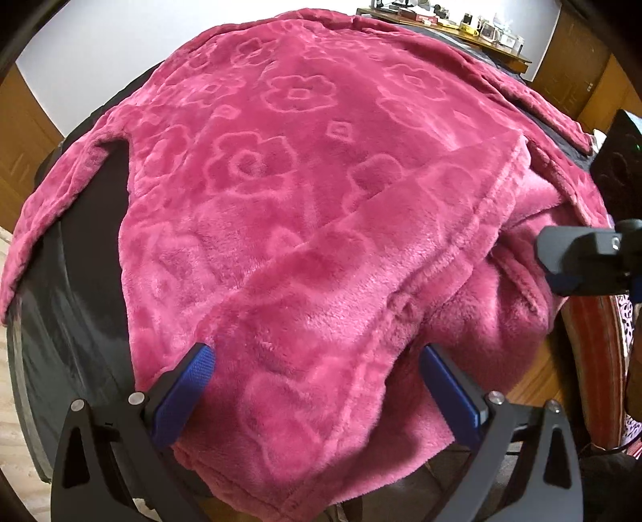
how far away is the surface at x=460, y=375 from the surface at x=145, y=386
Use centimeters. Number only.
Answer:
14.2
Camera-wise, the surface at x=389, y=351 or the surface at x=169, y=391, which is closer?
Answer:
surface at x=169, y=391
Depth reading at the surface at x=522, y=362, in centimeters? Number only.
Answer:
7.2
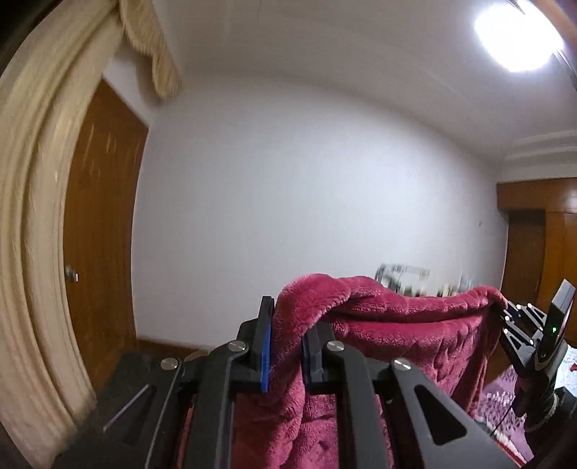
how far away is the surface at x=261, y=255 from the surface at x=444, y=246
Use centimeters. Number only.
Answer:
190.4
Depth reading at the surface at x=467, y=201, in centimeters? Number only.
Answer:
197.5
